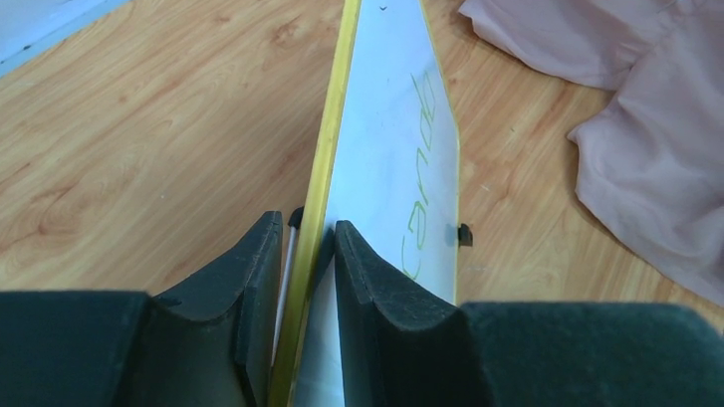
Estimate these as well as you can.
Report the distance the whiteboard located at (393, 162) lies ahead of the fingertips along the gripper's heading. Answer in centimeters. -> 6.7 centimeters
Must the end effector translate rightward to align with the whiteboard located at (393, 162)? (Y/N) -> Y
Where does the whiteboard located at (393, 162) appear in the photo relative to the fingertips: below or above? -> above
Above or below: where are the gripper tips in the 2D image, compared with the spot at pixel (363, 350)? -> above
